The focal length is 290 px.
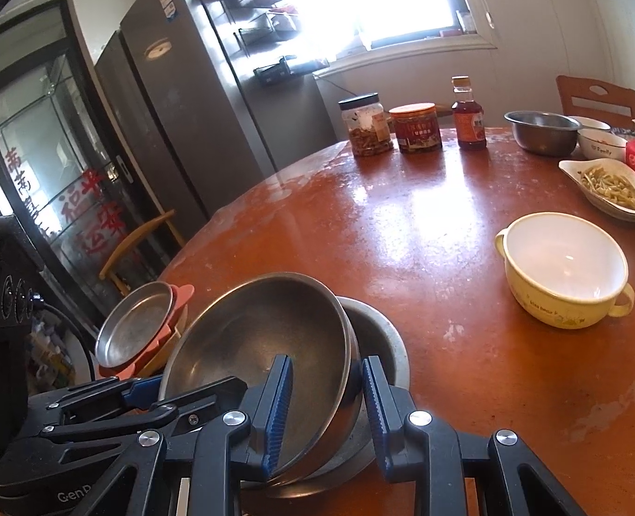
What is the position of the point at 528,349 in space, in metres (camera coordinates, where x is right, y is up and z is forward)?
(0.149, -0.061, 0.155)

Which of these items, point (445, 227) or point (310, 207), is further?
point (310, 207)

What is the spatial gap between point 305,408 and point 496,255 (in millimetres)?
227

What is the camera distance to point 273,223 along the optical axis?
0.471m

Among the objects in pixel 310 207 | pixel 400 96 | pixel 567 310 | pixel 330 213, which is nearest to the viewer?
pixel 567 310

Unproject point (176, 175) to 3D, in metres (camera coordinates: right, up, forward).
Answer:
(-0.709, 0.430, 1.284)

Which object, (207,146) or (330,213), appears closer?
(330,213)

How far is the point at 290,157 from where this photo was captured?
1161 millimetres

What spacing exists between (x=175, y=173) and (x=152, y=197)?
376mm

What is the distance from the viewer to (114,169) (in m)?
1.363

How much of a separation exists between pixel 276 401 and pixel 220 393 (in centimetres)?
5.5

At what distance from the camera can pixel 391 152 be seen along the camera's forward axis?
23.46 inches

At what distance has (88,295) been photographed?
1.260m

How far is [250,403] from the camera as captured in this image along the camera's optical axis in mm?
86

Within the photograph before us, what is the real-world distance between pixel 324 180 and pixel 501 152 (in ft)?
1.167

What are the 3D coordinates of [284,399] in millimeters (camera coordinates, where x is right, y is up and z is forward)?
(-12, -50, 93)

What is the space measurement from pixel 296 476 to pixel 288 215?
42.2 cm

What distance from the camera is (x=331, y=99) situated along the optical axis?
1.347m

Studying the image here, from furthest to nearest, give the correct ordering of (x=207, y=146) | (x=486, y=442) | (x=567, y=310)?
(x=207, y=146) → (x=567, y=310) → (x=486, y=442)

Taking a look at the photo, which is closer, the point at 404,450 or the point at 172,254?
the point at 404,450

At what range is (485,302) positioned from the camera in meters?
0.205

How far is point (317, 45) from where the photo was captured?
1182 millimetres

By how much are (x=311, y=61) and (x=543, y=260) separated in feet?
3.890
